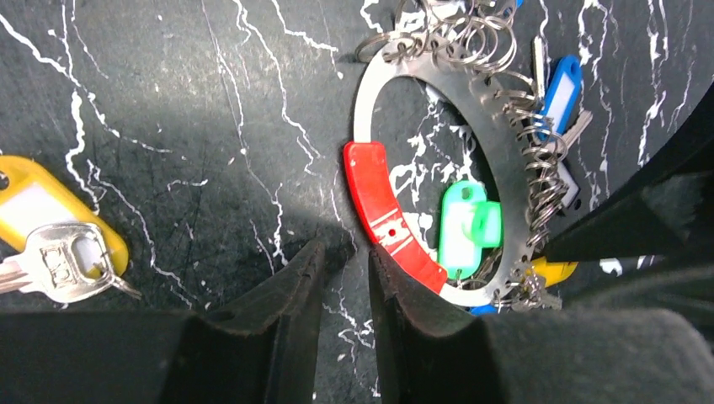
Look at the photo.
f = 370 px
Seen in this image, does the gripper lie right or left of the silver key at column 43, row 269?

right

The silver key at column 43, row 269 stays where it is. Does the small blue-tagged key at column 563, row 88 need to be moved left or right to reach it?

left

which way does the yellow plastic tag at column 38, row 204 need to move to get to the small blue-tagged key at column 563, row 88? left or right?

right

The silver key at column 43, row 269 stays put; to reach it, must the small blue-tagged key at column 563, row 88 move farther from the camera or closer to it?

closer

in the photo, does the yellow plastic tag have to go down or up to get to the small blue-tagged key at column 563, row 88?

up

